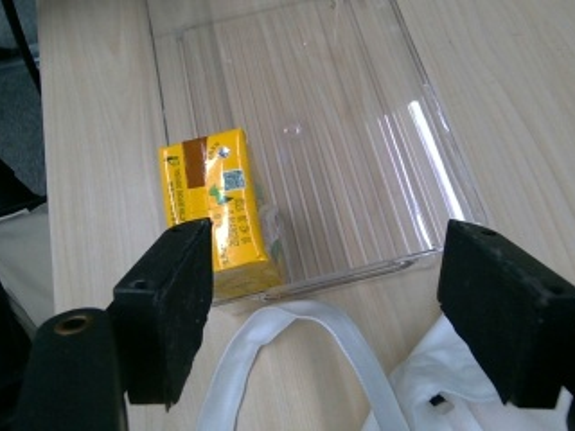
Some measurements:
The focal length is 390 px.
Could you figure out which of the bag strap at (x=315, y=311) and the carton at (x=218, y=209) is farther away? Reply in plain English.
Of the bag strap at (x=315, y=311) and the carton at (x=218, y=209), the one sitting further away is the bag strap.
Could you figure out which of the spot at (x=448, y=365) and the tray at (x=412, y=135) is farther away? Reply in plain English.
Of the spot at (x=448, y=365) and the tray at (x=412, y=135), the one sitting further away is the tray at (x=412, y=135).
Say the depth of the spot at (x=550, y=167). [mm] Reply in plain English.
The distance between the lens and the spot at (x=550, y=167) is 281 millimetres.
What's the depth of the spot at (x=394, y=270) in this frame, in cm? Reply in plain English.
The spot at (x=394, y=270) is at a depth of 26.6 centimetres.
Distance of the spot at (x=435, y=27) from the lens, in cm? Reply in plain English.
The distance between the lens and the spot at (x=435, y=27) is 32.7 centimetres.
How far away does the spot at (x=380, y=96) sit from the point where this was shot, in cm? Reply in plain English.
From where the picture was taken, the spot at (x=380, y=96) is about 30.9 centimetres away.
